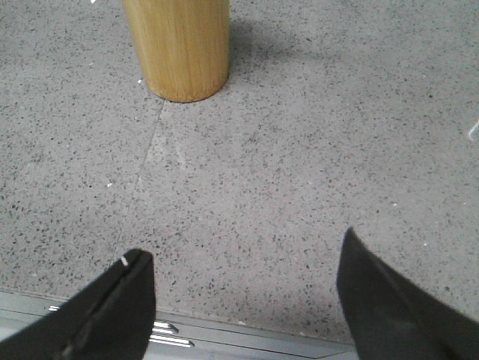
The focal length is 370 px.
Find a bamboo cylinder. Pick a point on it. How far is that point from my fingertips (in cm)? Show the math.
Where the fingertips would meet: at (246, 272), depth ≈ 11.7 cm
Bamboo cylinder: at (180, 35), depth ≈ 27.0 cm
Forward = object depth − fingertip depth = 27.0 − 11.7 = 15.3 cm
Right of the fingertips ≈ -4.4 cm
Down from the fingertips ≈ -13.1 cm
Distance = √(forward² + right² + down²) = √(15.3² + (-4.4)² + (-13.1)²) = 20.6 cm
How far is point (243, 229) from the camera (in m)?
0.272
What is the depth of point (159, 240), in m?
0.267
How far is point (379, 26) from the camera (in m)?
0.383
